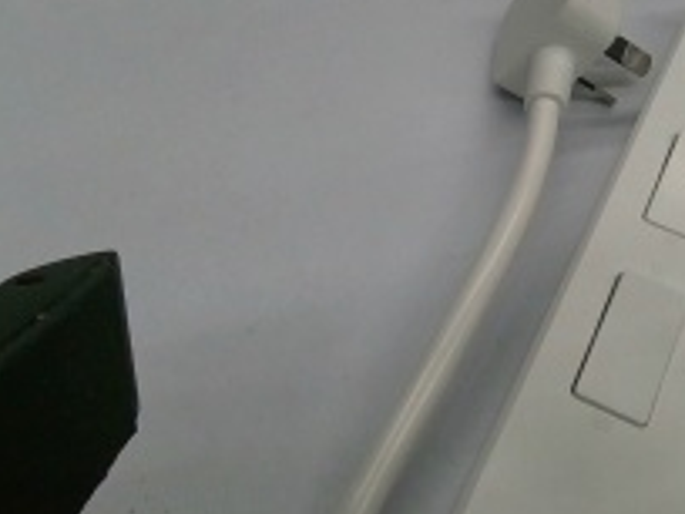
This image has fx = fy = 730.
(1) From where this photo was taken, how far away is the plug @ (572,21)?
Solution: 6.8 inches
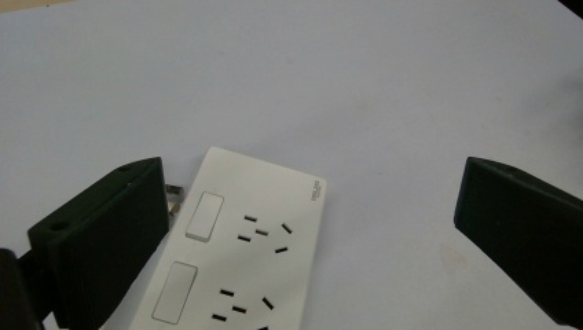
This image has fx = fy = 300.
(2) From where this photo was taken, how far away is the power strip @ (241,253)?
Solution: 6.9 inches
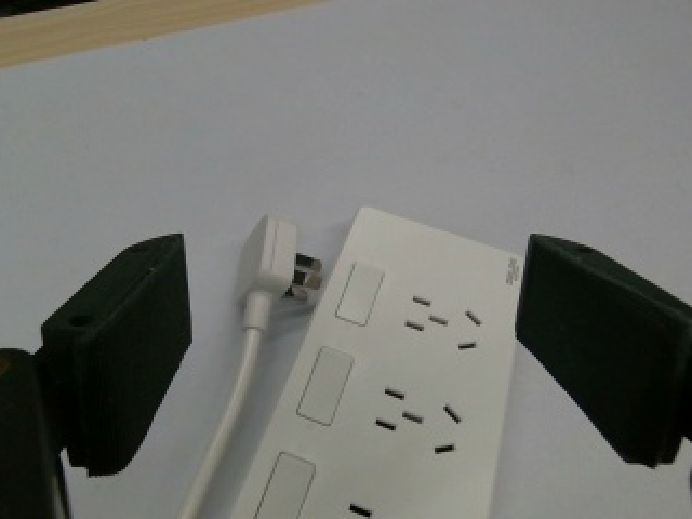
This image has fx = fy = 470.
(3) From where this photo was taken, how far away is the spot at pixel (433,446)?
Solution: 7.0 inches
